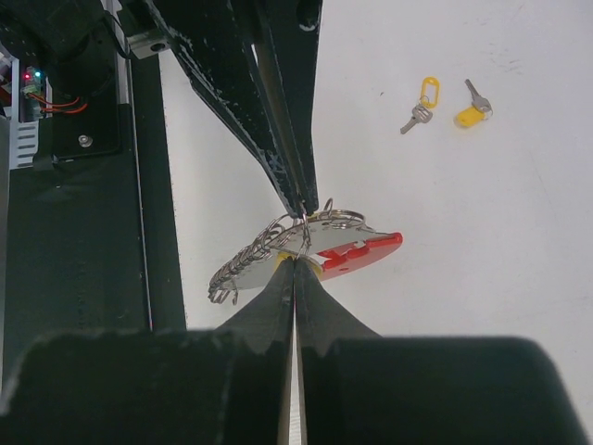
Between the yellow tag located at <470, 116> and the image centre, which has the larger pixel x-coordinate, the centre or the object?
The object.
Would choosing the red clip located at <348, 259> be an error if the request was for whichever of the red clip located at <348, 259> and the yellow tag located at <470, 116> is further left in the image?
No.
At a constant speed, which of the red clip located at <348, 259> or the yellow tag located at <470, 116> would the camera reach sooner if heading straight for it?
The red clip.
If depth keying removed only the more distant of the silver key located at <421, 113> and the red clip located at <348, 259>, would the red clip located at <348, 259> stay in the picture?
Yes.
